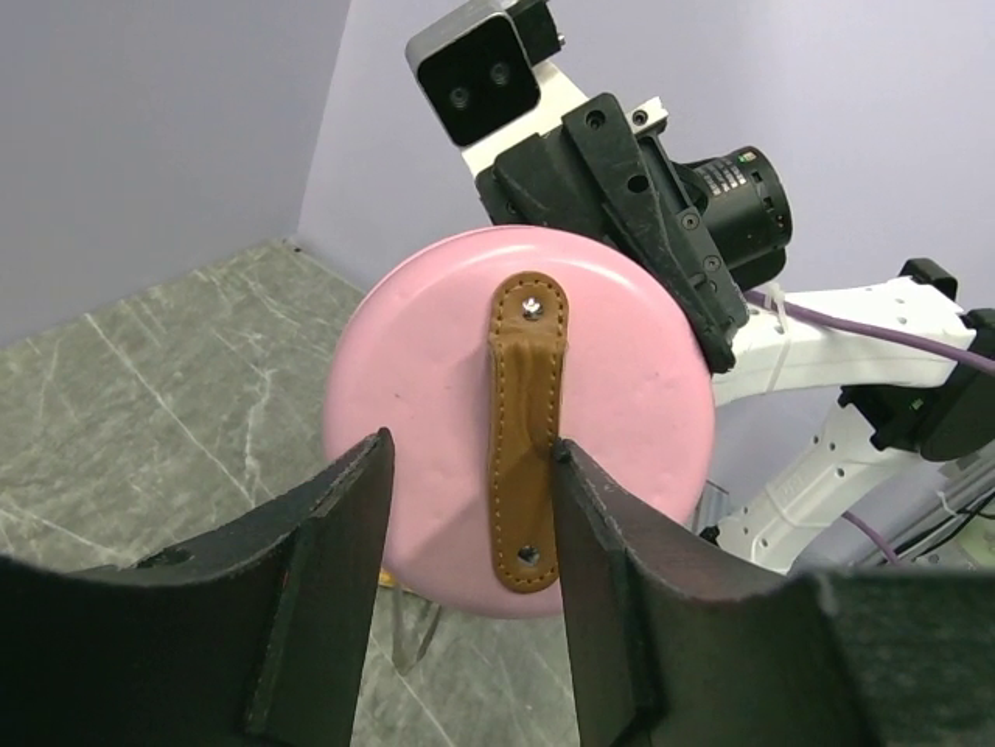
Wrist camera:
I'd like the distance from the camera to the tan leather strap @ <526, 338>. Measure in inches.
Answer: About 5.5 inches.
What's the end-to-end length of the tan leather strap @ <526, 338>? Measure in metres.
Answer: About 0.079 metres.
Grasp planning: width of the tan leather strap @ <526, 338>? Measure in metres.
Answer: About 0.016 metres.
